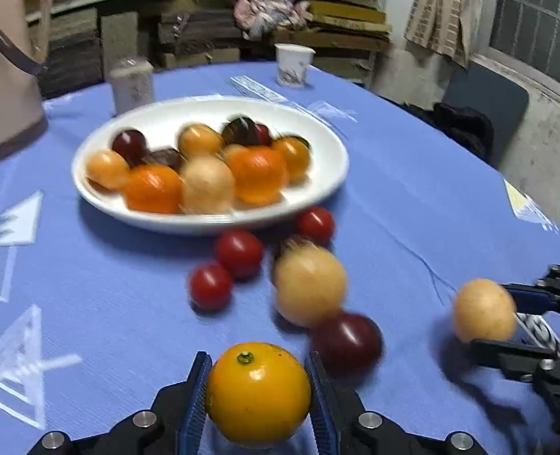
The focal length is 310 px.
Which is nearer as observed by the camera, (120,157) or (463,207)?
(120,157)

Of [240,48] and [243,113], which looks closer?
[243,113]

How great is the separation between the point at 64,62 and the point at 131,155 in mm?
1274

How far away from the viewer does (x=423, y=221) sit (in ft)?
0.904

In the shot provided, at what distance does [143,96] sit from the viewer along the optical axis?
40.2 centimetres

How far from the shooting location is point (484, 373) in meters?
0.156

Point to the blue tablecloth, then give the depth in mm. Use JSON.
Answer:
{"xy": [103, 291], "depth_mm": 180}

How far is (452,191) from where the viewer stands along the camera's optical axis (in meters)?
0.333

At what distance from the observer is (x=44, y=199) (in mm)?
253

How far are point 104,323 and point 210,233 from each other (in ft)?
0.300

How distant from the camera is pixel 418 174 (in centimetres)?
35.1

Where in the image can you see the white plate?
[323, 189]

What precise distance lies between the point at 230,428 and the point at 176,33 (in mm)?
1512

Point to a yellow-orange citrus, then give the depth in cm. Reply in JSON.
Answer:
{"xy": [257, 392], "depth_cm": 8.2}

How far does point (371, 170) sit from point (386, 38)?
1.647 meters

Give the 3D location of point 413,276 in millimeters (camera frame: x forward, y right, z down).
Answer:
(218, 100, 34)

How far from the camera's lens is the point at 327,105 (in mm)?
505

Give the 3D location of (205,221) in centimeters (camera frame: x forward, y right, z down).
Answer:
(18.9, -4.5, -0.4)

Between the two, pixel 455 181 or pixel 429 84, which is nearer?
pixel 455 181

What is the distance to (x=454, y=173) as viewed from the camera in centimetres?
37.1
